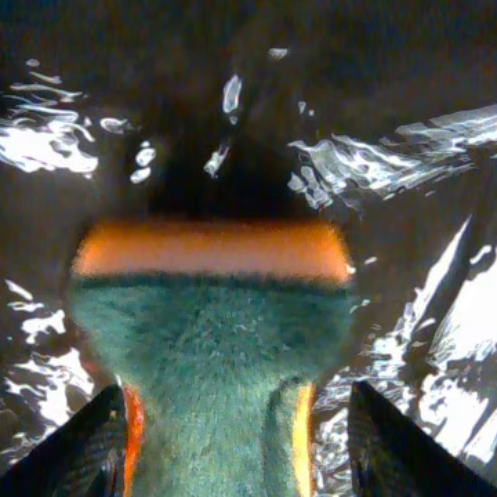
(1) Gripper-to-green-and-orange sponge near <213, 332> alignment offset, please. Use inches. Tell me briefly.
Solution: That's 0.2 inches to the left and 0.7 inches up.
(2) Compute the depth of the green-and-orange sponge near <213, 332> in camera coordinates. Use inches. Tell me briefly.
Solution: The depth is 3.5 inches.
